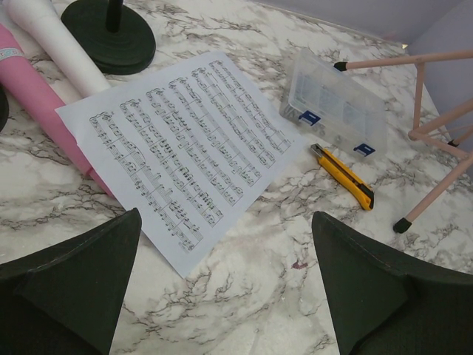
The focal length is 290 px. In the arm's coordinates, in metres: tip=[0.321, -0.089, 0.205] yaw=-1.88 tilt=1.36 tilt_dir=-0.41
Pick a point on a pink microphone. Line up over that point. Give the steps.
Pink microphone: pixel (20, 79)
Going straight down, the gripper lands at: (154, 273)
Error right in the picture ≈ -0.159 m
Error up in the picture ≈ 0.165 m
Picture right, in the arm's axes = (cos(yaw), sin(yaw)) = (cos(-1.88), sin(-1.88)) = (-0.304, -0.953)
Picture up, in the arm's axes = (-sin(yaw), cos(yaw)) = (0.953, -0.304)
Move = error right × picture right + error up × picture up = -0.159 × (-0.304, -0.953) + 0.165 × (0.953, -0.304) = (0.206, 0.101) m
Goal = tip + move = (0.321, -0.089) + (0.206, 0.101) = (0.527, 0.012) m
Length of the move = √(0.206² + 0.101²) = 0.229 m
Already lined up (within 0.02 m)? 0.229 ≥ 0.02, so no
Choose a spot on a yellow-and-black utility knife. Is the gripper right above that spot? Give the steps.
Yellow-and-black utility knife: pixel (344, 175)
Going straight down, the gripper lands at: (154, 273)
Error right in the picture ≈ 0.279 m
Error up in the picture ≈ 0.168 m
Picture right, in the arm's axes = (cos(yaw), sin(yaw)) = (cos(-1.88), sin(-1.88)) = (-0.304, -0.953)
Picture up, in the arm's axes = (-sin(yaw), cos(yaw)) = (0.953, -0.304)
Move = error right × picture right + error up × picture up = 0.279 × (-0.304, -0.953) + 0.168 × (0.953, -0.304) = (0.075, -0.317) m
Goal = tip + move = (0.321, -0.089) + (0.075, -0.317) = (0.396, -0.406) m
Length of the move = √(0.075² + (-0.317)²) = 0.326 m
Lined up (within 0.02 m)? 0.326 ≥ 0.02, so no
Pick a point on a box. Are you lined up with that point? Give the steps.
Box: pixel (324, 100)
Going straight down, the gripper lands at: (154, 273)
Error right in the picture ≈ 0.229 m
Error up in the picture ≈ 0.281 m
Picture right, in the arm's axes = (cos(yaw), sin(yaw)) = (cos(-1.88), sin(-1.88)) = (-0.304, -0.953)
Picture up, in the arm's axes = (-sin(yaw), cos(yaw)) = (0.953, -0.304)
Move = error right × picture right + error up × picture up = 0.229 × (-0.304, -0.953) + 0.281 × (0.953, -0.304) = (0.198, -0.304) m
Goal = tip + move = (0.321, -0.089) + (0.198, -0.304) = (0.519, -0.393) m
Length of the move = √(0.198² + (-0.304)²) = 0.363 m
Lined up (within 0.02 m)? 0.363 ≥ 0.02, so no
